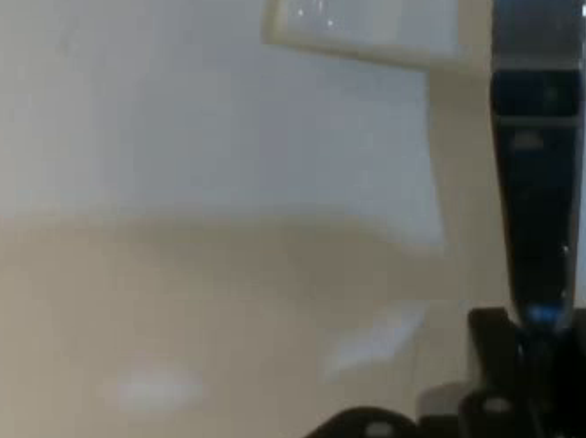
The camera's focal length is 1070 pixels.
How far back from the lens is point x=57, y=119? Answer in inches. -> Approximately 9.2 inches.
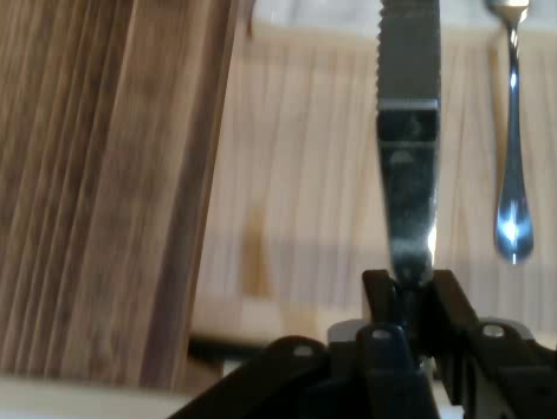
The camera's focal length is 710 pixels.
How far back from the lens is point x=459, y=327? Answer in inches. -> Approximately 5.7 inches.
